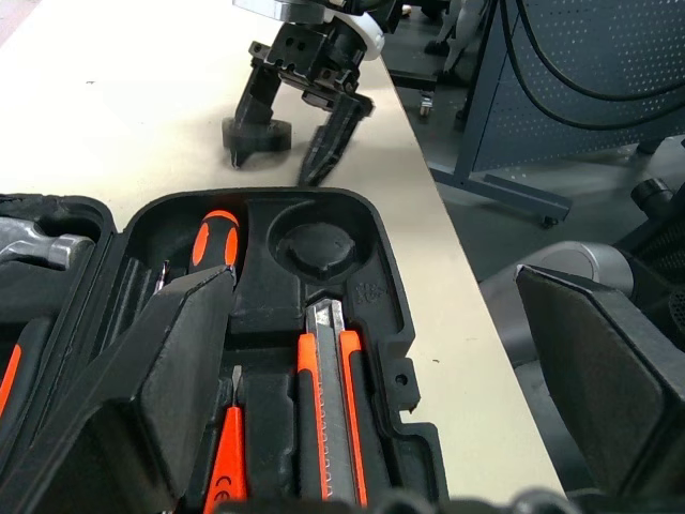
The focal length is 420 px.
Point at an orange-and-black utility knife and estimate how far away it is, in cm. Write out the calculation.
Pixel: (332, 466)
Opposite edges: (298, 403), (354, 401)
Size in pixels = √((354 − 298)² + (403 − 401)²) = 56 px
True size ≈ 2.2 cm
Distance = focal length × true size ÷ size in pixels = 420 × 2.2 ÷ 56 = 16.5 cm
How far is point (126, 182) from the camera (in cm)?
28.5
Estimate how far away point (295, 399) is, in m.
0.176
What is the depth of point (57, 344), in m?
0.180
